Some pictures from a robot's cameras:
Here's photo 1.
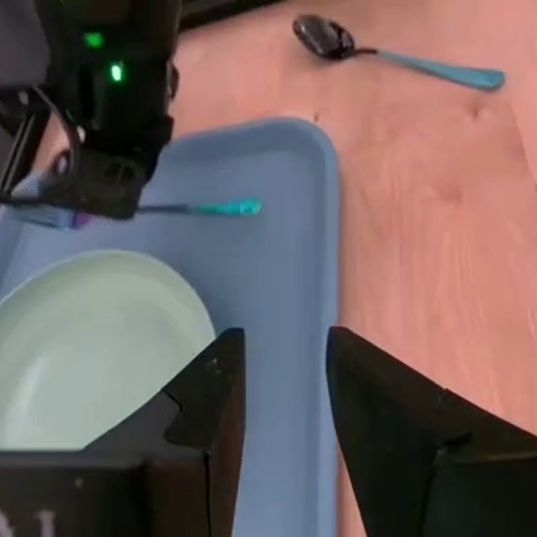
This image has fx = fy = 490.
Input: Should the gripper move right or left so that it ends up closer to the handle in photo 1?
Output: right
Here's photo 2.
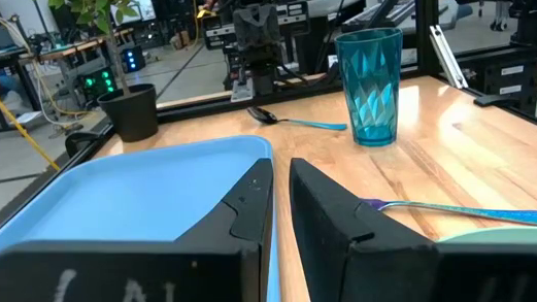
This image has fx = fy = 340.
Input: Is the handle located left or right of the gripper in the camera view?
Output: right
